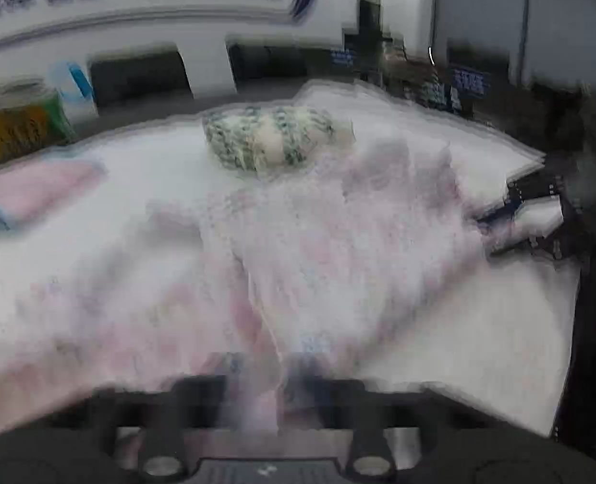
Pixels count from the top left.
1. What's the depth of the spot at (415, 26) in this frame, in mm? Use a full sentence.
Measured from the camera, the spot at (415, 26) is 3555 mm away.
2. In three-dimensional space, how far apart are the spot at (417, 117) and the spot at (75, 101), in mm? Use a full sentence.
The spot at (417, 117) and the spot at (75, 101) sit about 791 mm from each other.
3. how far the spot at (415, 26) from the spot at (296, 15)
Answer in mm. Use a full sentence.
The estimated distance from the spot at (296, 15) to the spot at (415, 26) is 1639 mm.
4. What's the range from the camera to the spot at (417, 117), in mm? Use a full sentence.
The distance between the lens and the spot at (417, 117) is 755 mm.
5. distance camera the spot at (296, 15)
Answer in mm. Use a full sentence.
The distance between the lens and the spot at (296, 15) is 2870 mm.
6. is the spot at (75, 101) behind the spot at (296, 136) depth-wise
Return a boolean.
true
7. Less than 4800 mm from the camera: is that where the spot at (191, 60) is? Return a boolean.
true
